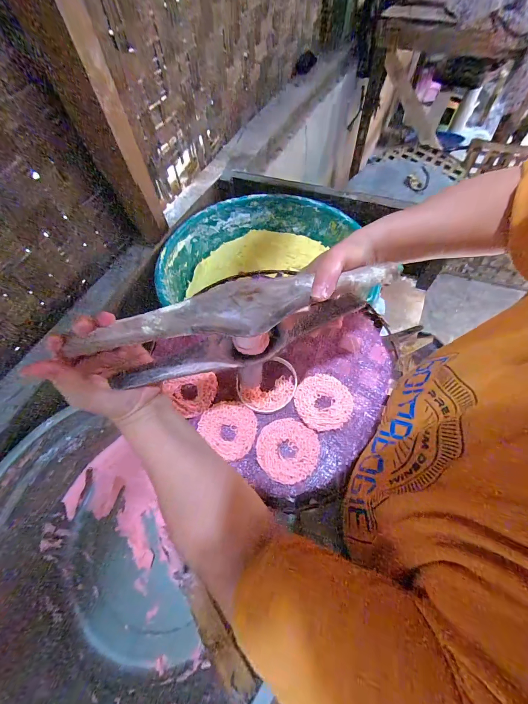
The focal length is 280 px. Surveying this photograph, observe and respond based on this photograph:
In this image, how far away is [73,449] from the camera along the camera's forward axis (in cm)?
45.4

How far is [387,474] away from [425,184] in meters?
1.11

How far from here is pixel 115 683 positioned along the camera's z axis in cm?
37.0

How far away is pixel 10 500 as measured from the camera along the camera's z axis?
397 millimetres

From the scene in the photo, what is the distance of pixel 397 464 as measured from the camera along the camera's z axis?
0.26 m

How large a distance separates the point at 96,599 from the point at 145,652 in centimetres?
10.9

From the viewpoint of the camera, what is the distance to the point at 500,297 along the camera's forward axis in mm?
1461

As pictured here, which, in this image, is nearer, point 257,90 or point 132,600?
point 132,600

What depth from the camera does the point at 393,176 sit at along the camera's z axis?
106.3 cm

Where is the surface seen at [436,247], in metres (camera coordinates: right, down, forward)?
(0.195, -0.118, 0.319)

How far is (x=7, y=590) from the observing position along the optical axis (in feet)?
1.27

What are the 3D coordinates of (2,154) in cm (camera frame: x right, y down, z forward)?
(-40.3, -30.5, 43.5)

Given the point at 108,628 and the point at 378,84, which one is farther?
the point at 378,84

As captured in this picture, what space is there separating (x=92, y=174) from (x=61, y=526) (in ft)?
1.99

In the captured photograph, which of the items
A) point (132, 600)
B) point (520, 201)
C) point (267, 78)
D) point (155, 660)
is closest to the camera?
point (520, 201)

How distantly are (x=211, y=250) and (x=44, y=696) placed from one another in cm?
76.2

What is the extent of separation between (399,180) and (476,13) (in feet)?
2.01

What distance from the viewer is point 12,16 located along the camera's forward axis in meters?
0.33

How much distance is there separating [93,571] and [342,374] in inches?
20.53

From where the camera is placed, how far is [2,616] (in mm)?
374

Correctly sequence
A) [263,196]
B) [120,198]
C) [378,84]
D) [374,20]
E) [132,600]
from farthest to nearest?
[378,84], [374,20], [263,196], [120,198], [132,600]

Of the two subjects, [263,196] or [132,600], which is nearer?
[132,600]

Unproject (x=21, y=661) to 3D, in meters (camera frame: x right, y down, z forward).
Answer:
(-0.305, 0.389, 0.355)
